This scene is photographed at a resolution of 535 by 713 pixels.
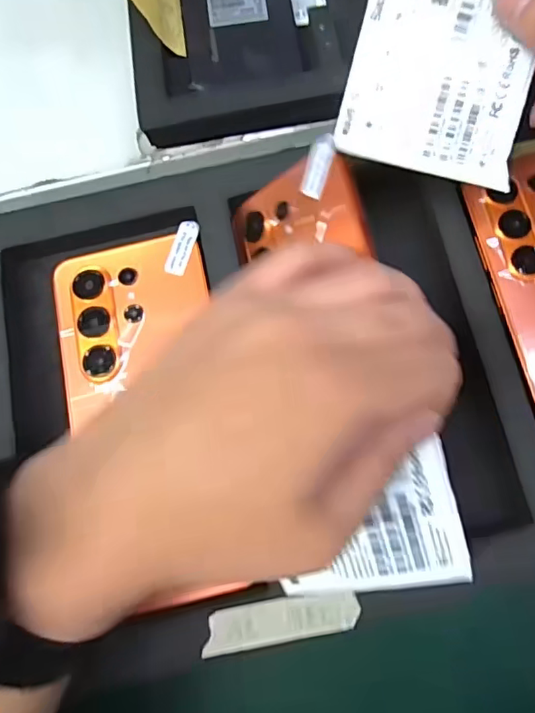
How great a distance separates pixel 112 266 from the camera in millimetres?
279

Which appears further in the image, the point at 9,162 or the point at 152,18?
the point at 9,162

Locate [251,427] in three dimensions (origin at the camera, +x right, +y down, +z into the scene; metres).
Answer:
(-0.004, 0.019, 0.157)

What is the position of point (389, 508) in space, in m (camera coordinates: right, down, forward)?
(0.046, 0.054, 0.207)

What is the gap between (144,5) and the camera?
31.4cm

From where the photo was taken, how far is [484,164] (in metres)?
0.211

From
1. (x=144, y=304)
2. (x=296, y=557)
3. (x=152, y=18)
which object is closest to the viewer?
(x=296, y=557)

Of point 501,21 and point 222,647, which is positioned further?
point 222,647

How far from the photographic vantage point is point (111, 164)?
35.1 centimetres

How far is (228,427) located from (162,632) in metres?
0.126

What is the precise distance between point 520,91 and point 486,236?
0.081 metres

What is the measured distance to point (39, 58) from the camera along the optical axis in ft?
1.228

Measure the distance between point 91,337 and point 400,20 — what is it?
205 mm

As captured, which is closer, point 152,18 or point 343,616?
point 343,616

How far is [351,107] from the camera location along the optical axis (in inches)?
8.39

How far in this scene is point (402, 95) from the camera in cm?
20.9

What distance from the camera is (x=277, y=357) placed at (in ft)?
0.519

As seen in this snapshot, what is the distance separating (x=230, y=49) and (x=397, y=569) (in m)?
0.325

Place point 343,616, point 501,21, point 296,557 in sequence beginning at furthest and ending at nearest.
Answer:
1. point 343,616
2. point 501,21
3. point 296,557

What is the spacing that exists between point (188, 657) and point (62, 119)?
0.332 metres

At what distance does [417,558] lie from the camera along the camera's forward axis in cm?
21.2

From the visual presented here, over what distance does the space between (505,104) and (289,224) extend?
0.108m

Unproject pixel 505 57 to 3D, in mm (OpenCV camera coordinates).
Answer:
(97, -122, 198)
